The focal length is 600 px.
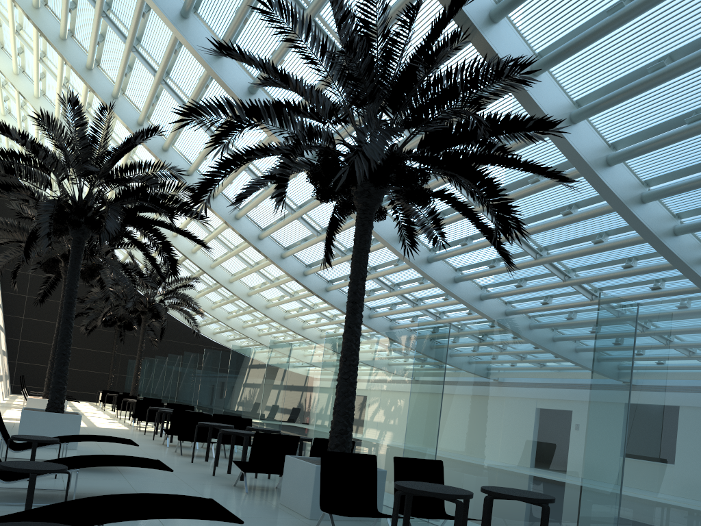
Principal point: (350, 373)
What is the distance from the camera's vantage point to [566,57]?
8.21 meters

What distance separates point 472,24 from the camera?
8.20 metres

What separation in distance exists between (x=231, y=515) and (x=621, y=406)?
3.57m

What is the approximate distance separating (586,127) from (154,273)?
1884cm

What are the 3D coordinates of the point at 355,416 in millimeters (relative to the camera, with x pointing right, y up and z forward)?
(86, -705, 10030)

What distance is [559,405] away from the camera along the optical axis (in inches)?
243

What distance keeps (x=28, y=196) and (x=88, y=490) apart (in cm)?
715

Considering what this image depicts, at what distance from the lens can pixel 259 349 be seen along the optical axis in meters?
15.0

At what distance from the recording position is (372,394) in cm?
962

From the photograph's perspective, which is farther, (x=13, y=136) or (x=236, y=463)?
(x=13, y=136)

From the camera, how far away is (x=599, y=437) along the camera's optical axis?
527 centimetres

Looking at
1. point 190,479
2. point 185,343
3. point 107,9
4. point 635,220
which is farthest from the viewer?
point 185,343

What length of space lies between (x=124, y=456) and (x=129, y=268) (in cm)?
1113

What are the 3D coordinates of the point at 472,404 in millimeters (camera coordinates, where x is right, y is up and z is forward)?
(1508, -376, 7409)

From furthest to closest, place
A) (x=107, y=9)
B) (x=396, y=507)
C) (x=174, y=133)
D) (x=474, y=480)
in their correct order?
(x=174, y=133) > (x=107, y=9) > (x=474, y=480) > (x=396, y=507)

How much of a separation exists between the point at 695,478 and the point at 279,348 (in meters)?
9.29

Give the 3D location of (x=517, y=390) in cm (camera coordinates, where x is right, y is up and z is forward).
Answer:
(189, -18, 674)

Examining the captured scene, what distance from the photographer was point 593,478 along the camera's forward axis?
5.24 metres

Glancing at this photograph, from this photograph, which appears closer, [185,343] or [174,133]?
[174,133]

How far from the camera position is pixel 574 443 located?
19.5 ft

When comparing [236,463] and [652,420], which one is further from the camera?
[236,463]

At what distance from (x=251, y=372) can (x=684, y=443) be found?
11.6 meters

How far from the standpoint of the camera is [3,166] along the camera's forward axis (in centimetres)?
1006
